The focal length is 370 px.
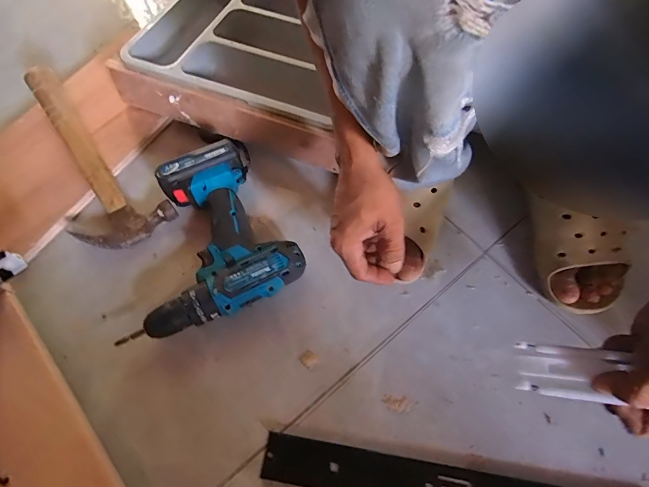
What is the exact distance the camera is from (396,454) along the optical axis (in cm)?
38.3

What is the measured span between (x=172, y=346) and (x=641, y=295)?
0.68m

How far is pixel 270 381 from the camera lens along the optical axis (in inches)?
16.58

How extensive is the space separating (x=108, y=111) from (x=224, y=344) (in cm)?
42.6

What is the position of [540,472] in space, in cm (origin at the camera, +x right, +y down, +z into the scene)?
(22.3, 23.6, 37.9)

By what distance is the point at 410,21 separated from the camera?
0.451 ft

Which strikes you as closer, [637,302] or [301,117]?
[301,117]

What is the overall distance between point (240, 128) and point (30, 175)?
30.5 centimetres

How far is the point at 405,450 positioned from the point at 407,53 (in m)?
0.38

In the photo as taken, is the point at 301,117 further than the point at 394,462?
Yes

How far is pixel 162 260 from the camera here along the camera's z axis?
48.9cm

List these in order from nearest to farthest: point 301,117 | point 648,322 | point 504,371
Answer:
point 648,322, point 504,371, point 301,117

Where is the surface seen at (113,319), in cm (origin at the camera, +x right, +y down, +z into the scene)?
(-25.9, 9.4, 45.1)

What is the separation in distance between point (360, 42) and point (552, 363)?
0.30 metres

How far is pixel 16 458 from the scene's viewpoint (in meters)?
0.35

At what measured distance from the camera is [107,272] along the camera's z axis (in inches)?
18.98

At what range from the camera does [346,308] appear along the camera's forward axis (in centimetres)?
46.3

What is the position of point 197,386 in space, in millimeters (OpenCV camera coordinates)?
(-145, 162, 417)

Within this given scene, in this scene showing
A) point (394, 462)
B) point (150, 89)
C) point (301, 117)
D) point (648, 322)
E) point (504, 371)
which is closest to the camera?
point (648, 322)

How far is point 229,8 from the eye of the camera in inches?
22.99

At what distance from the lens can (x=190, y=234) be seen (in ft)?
1.63

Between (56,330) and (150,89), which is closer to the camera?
(56,330)

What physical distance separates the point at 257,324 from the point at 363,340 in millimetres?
131
